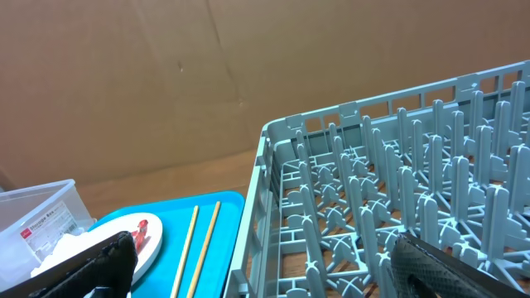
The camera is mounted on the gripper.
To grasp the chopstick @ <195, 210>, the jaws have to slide left.
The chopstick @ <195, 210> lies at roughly four hundred sixty millimetres from the camera.
